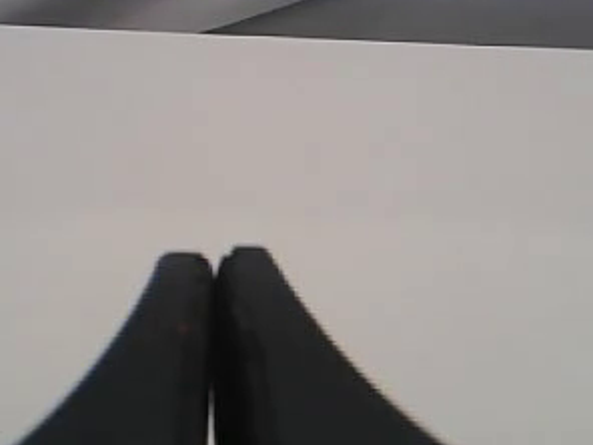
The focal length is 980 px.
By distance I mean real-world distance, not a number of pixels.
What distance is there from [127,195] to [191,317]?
421 mm

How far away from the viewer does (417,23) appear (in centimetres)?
97.3

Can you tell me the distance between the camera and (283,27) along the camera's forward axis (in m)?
0.965

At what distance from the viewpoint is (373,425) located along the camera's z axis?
0.081 m

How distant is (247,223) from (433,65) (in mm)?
234

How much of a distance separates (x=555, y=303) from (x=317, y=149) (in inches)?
6.45

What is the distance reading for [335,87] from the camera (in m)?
0.631

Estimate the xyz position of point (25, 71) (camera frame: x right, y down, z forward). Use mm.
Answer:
(-177, -98, 625)

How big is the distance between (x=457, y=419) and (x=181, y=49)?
0.362 m

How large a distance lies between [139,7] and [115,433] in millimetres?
903

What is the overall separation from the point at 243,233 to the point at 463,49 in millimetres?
279

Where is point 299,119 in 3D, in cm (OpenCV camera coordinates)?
(0.2, -6.2, 59.2)

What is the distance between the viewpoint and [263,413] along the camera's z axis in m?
0.082

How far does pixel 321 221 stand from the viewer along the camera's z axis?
0.502m

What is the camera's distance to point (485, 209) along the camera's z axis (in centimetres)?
52.1

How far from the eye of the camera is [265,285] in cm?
10.8

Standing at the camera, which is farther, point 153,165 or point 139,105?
point 139,105

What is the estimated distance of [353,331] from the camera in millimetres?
434

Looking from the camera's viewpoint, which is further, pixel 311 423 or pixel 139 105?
pixel 139 105

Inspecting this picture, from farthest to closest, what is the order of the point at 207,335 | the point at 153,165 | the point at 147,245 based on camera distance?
the point at 153,165 > the point at 147,245 > the point at 207,335

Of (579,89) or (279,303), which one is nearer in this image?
(279,303)

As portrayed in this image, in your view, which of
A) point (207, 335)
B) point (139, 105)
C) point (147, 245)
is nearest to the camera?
point (207, 335)

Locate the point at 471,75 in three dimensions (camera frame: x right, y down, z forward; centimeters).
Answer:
(11.5, -9.7, 65.5)
